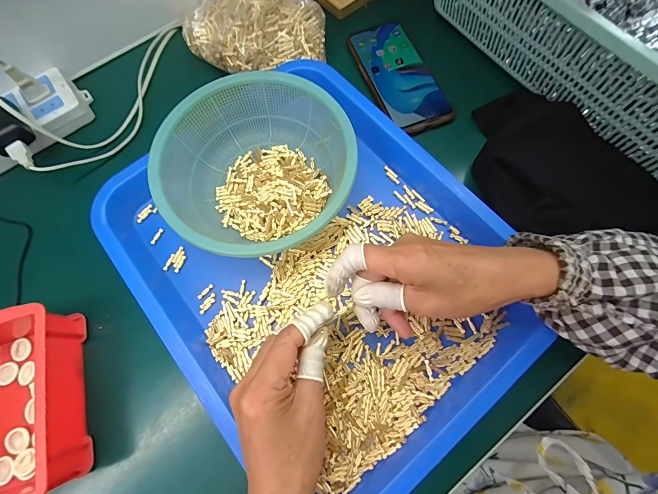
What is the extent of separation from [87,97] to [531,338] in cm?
56.3

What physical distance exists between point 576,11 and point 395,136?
17.4cm

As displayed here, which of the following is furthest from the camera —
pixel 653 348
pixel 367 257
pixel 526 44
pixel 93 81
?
pixel 93 81

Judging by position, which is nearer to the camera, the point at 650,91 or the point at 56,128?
the point at 650,91

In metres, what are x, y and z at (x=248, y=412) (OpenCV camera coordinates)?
(-0.047, 0.097, 0.186)

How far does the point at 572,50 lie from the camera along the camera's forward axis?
301 mm

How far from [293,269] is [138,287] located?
0.141 metres

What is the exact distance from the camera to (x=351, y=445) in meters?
0.259

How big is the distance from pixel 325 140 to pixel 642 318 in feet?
0.986

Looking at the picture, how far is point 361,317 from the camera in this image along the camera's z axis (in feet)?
0.806

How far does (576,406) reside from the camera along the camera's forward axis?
40.14 inches

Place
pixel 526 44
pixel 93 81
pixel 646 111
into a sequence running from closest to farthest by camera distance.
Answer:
pixel 646 111 < pixel 526 44 < pixel 93 81

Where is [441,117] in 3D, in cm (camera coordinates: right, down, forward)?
(12.8, -14.7, 35.9)

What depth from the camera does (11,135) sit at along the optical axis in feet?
1.090

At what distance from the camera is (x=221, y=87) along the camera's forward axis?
0.322 metres

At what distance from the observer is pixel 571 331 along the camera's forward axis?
23.9 cm

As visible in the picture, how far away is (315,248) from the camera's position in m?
0.316

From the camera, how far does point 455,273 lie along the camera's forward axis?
7.96 inches

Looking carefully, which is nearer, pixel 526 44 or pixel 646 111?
pixel 646 111

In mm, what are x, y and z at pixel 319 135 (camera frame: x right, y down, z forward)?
(-10, -120, 341)

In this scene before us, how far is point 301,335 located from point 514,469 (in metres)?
0.307

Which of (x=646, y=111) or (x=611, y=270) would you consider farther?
(x=646, y=111)

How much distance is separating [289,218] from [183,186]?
115 mm
